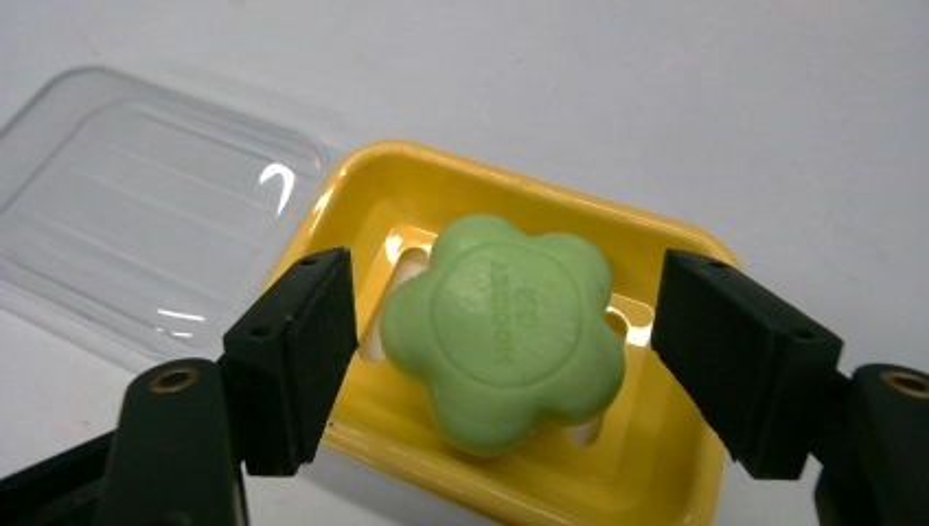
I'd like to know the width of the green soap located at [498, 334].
0.060 m or so.
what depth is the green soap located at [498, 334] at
Somewhere near 0.118 m.
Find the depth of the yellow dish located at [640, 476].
Close to 0.131 m.
